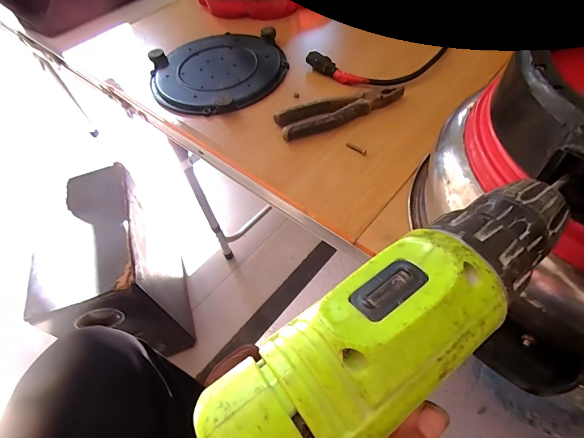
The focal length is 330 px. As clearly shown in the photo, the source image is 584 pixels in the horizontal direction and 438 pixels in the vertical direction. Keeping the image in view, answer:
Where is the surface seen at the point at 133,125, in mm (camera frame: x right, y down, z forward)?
(-526, -311, 1101)

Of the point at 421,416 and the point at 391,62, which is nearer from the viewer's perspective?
the point at 421,416

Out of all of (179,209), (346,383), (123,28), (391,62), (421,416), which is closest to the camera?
(346,383)

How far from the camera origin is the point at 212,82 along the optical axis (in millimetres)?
472

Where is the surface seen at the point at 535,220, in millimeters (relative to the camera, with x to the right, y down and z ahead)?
(102, 1, 140)

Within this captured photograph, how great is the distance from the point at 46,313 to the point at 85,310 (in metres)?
0.05

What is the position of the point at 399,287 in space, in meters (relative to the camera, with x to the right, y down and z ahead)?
(0.039, 0.024, 0.119)

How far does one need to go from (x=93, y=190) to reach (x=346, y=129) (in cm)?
48.9

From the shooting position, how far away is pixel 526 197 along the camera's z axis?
0.477ft

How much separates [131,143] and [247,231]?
57.0cm

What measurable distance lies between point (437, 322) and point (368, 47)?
47.6cm

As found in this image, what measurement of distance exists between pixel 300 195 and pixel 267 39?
0.30 meters

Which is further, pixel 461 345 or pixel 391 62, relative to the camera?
pixel 391 62

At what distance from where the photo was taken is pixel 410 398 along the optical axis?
0.11 meters

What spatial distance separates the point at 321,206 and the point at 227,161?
0.13m

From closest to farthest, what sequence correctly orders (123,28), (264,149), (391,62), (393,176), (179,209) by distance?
(393,176) < (264,149) < (391,62) < (123,28) < (179,209)

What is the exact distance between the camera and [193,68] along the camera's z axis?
495mm

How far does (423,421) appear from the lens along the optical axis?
0.14m

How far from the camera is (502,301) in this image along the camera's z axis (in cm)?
12.1

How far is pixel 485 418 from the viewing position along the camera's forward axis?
2.183ft

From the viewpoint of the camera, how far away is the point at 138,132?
1126 millimetres

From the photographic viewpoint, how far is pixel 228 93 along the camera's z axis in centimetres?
44.1

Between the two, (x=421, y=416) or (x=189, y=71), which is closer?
(x=421, y=416)
